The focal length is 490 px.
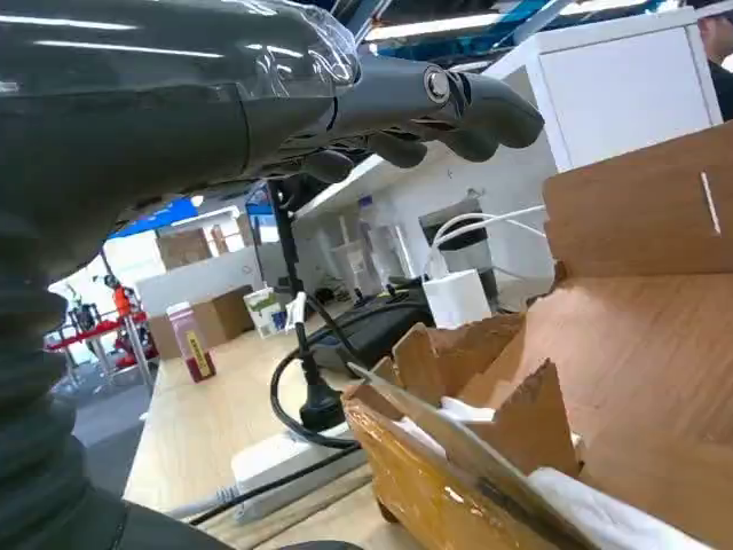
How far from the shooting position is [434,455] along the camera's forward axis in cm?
15.9

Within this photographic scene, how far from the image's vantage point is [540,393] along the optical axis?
15.8 centimetres

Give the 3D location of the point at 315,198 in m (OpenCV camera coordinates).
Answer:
(-0.102, -0.157, 1.025)

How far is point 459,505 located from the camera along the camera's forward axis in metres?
0.143

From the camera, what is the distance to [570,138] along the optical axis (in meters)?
0.375

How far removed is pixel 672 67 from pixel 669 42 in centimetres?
2.2

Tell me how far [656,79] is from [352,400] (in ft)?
1.271

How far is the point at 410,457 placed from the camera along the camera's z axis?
0.173 m

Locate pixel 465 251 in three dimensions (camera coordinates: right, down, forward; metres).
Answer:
(0.133, -0.031, 0.648)

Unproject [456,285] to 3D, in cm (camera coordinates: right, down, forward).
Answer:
(6.8, 0.8, 36.4)

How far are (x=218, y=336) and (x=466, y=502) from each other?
1261mm

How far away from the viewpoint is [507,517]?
0.115 metres

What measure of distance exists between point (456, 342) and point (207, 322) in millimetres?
1166

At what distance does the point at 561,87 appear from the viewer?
1.224 feet

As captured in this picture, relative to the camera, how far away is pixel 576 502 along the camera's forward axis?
13.0cm

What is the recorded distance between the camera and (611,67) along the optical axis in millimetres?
390
